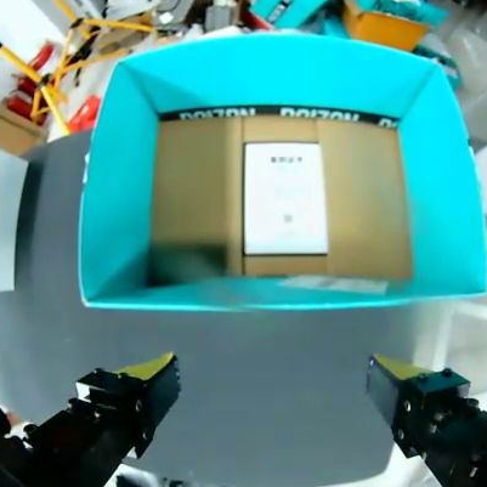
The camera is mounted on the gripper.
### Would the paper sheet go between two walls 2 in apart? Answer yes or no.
No.

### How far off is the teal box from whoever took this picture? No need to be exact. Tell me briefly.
The teal box is at a depth of 11 in.

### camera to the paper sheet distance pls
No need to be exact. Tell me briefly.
The range from the camera to the paper sheet is 14 in.

